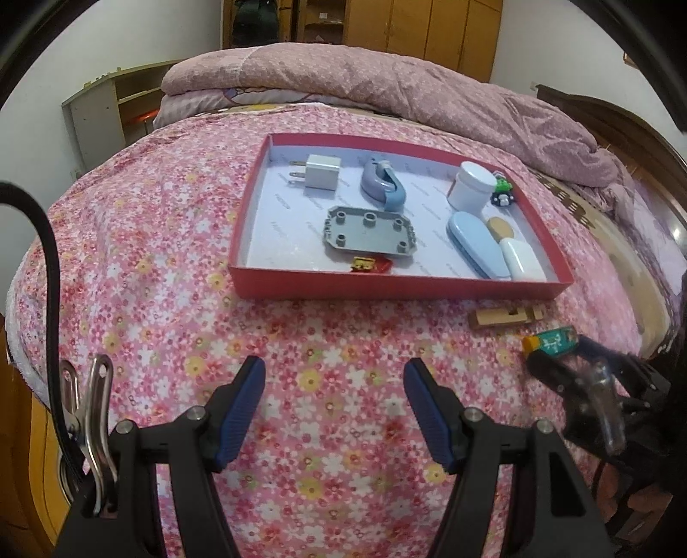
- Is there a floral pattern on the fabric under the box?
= Yes, it is floral.
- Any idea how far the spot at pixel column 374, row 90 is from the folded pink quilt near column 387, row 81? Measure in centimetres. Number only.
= 5.1
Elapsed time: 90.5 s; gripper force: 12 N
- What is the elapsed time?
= 90.5 s
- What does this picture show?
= A shallow red-edged box holding assorted small items sits on a bed with a pink floral cover, with dark gripper jaws in the foreground.
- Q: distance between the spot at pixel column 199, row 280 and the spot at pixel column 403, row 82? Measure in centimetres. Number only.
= 74.4
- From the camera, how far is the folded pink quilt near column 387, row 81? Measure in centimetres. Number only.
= 52.7
